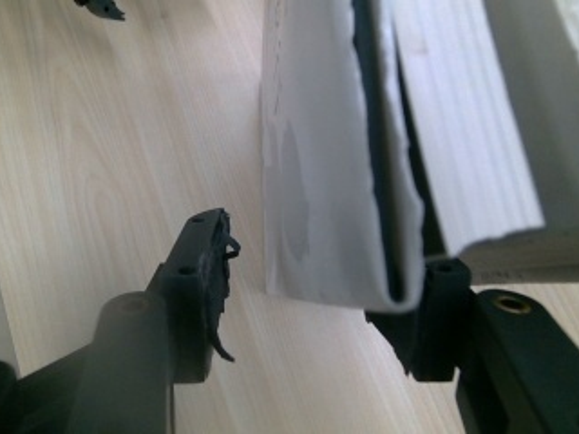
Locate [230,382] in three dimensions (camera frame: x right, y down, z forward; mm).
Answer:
(-35, 99, 232)

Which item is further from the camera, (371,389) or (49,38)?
(49,38)

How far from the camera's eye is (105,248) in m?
0.239

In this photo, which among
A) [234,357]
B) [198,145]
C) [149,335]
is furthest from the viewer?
[198,145]

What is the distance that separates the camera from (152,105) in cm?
26.0

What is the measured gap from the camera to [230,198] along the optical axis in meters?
0.254

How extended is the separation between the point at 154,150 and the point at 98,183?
0.042m

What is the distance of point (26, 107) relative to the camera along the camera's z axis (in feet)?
0.824

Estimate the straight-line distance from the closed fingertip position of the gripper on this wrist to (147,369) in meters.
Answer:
0.063

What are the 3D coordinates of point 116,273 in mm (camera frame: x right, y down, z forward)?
(-108, 35, 237)

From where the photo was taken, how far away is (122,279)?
9.33 inches

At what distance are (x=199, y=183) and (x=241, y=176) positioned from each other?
0.090 ft

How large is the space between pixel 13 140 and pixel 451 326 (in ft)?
0.922

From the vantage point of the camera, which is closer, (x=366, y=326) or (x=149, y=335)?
(x=149, y=335)

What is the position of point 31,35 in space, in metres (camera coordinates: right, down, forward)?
(-0.181, -0.128, 0.261)

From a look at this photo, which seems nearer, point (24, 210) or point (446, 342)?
point (446, 342)

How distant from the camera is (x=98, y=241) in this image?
9.44 inches

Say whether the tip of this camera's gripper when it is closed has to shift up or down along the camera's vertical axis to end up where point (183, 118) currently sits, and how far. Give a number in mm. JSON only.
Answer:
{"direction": "up", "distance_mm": 73}

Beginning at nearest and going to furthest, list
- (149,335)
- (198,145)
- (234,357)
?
(149,335), (234,357), (198,145)

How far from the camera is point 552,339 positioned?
2.54 inches

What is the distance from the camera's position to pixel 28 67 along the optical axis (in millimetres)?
257

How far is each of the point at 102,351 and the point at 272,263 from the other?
0.189m

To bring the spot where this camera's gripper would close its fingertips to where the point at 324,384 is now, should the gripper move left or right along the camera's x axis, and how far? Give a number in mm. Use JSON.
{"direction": "right", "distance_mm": 20}

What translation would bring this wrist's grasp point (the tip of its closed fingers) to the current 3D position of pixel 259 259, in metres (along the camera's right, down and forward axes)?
(-0.020, 0.020, 0.135)

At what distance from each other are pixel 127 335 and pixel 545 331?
0.068m

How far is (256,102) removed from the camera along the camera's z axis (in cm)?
26.8

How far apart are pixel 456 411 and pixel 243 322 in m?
0.138
